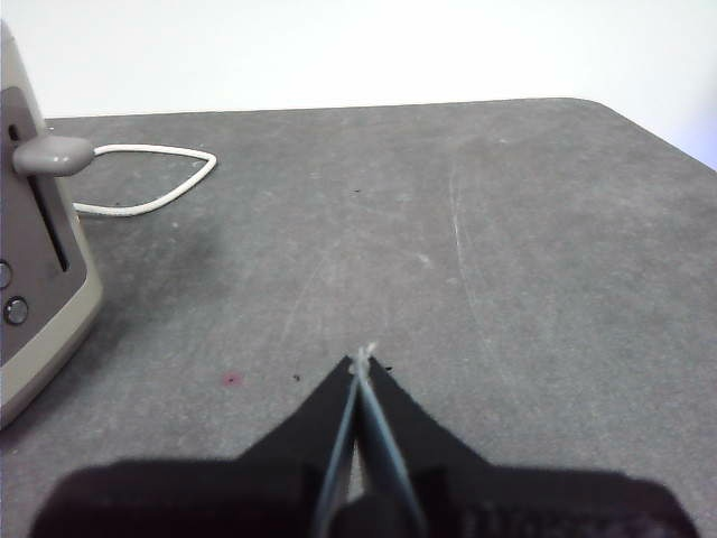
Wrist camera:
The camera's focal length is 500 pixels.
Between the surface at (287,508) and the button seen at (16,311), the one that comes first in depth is the surface at (287,508).
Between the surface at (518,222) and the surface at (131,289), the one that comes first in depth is the surface at (131,289).
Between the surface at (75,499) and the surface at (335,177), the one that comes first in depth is the surface at (75,499).
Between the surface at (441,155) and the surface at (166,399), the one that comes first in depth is the surface at (166,399).
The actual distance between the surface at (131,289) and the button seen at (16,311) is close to twelve centimetres.
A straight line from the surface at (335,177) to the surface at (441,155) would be thirteen centimetres long.
